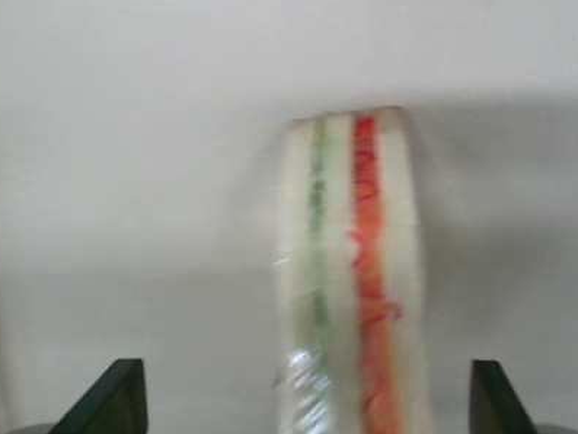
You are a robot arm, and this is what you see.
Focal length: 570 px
Prompt: i need the depth for the sandwich at <355, 310>
I need it in millimetres.
Response: 181 mm

Prompt: i need the depth for the spot at pixel <406, 354>
I need it in millimetres.
Response: 183 mm

Prompt: i need the depth for the cream tray at <104, 121>
I need it in millimetres.
Response: 251 mm

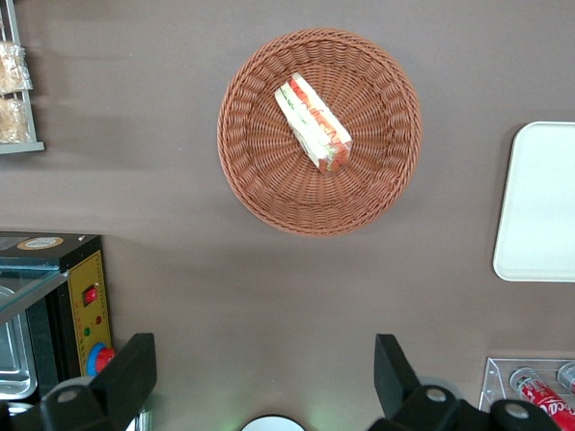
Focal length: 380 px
Prompt: i need the depth for the sandwich at <313, 123>
I need it in millimetres.
Response: 494 mm

Prompt: i need the depth for the spot at pixel <397, 166>
I need it in millimetres.
Response: 556 mm

Prompt: i need the depth for the basket at <265, 168>
I need it in millimetres.
Response: 594 mm

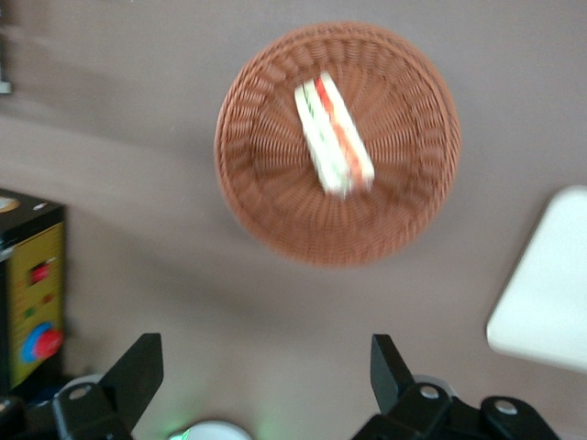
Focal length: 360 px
Prompt: i need the depth for the sandwich at <334, 135>
I need it in millimetres.
Response: 387 mm

Prompt: i need the depth for the basket at <266, 203>
I need it in millimetres.
Response: 492 mm

Prompt: i need the depth for the tray at <551, 292>
I need it in millimetres.
Response: 531 mm

